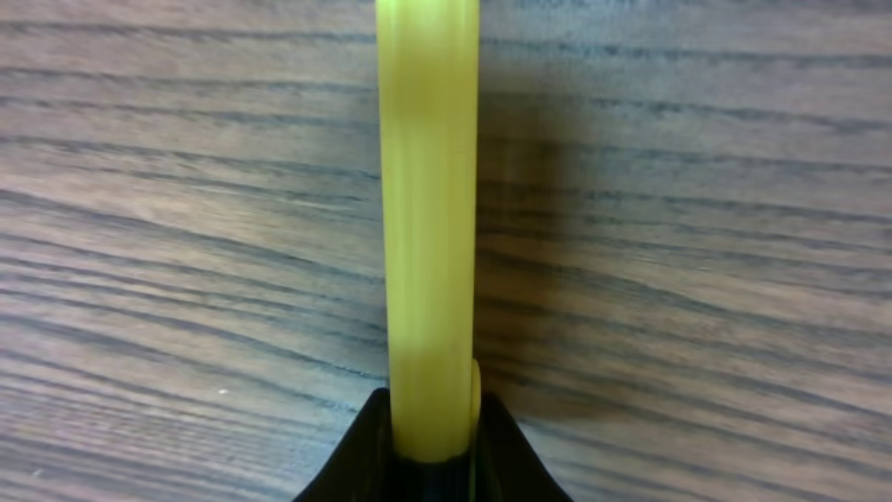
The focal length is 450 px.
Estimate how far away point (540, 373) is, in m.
0.096
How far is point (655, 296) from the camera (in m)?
0.090
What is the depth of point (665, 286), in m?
0.089
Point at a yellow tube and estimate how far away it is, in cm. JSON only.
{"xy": [428, 28], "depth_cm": 6.0}
